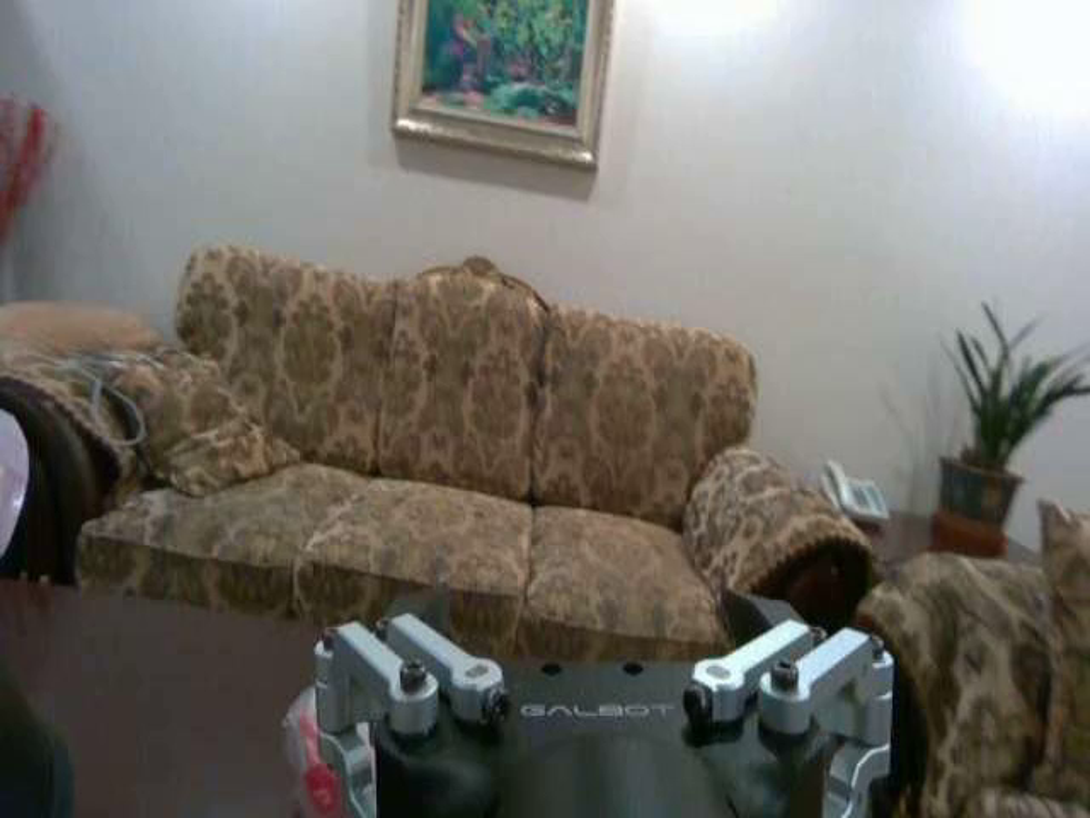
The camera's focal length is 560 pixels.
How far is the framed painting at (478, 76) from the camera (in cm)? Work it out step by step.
Physical size ≈ 79.8 cm
Opposite edges: (395, 72), (604, 84)
Size in the image = √((604 - 395)² + (84 - 72)²) = 209 px
Depth = focal length × physical size / size in the image = 560 × 79.8 / 209 = 213.8 cm
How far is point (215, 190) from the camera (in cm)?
217.9
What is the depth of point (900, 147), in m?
2.156
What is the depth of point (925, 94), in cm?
213.2
